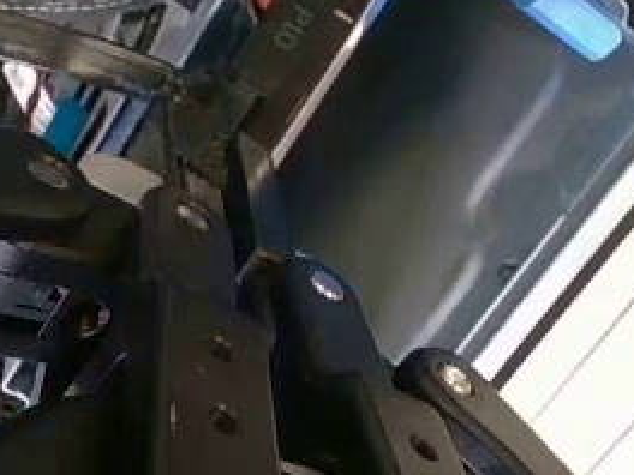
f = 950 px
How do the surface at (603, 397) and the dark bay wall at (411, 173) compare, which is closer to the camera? The dark bay wall at (411, 173)
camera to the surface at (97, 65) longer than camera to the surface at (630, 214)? No
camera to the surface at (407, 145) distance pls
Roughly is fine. Roughly 233 mm
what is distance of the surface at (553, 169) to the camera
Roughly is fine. Roughly 183 mm
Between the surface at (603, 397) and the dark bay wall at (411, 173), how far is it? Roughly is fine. Roughly 215 mm
